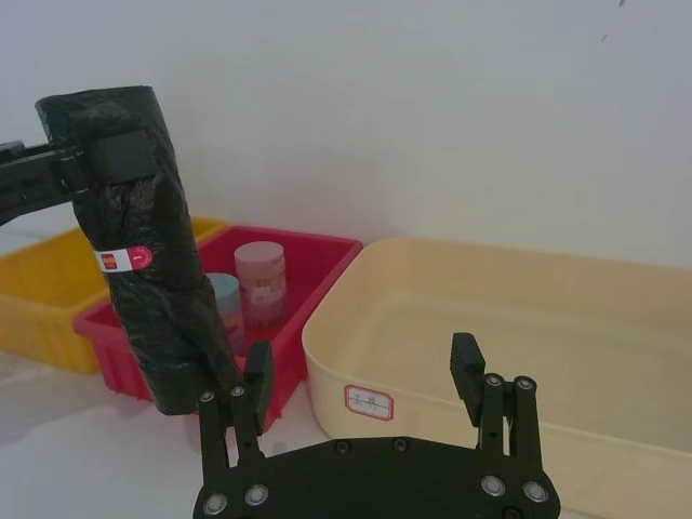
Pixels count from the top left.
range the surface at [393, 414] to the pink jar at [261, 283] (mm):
202
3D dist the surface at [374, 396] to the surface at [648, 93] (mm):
350
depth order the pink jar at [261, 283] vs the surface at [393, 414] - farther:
pink jar at [261, 283]
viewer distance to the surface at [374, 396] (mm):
264
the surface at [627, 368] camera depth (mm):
385
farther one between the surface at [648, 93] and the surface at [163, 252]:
surface at [648, 93]
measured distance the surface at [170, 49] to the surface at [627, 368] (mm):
581
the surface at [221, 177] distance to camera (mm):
531
